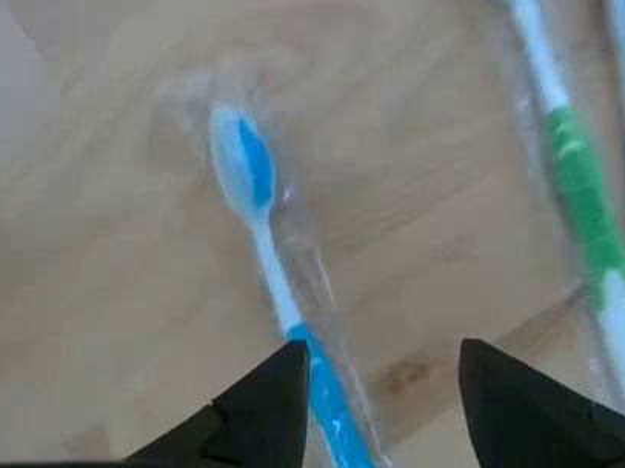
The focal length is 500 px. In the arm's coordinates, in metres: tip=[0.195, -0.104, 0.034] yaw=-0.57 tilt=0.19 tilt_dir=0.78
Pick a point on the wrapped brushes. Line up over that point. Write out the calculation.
Wrapped brushes: pixel (285, 296)
Where the gripper would land: (362, 308)
Offset right in the image ≈ -0.023 m
Offset up in the image ≈ 0.004 m
Image right, in the arm's axes = (cos(yaw), sin(yaw)) = (cos(-0.57), sin(-0.57)) = (0.842, -0.540)
Image up, in the arm's axes = (-sin(yaw), cos(yaw)) = (0.540, 0.842)
Move = offset right × image right + offset up × image up = -0.023 × (0.842, -0.540) + 0.004 × (0.540, 0.842) = (-0.017, 0.016) m
Target = tip + move = (0.195, -0.104) + (-0.017, 0.016) = (0.178, -0.088) m
Distance to move = √((-0.017)² + 0.016²) = 0.023 m
Lined up before the move (within 0.02 m)? 0.023 ≥ 0.02, so no
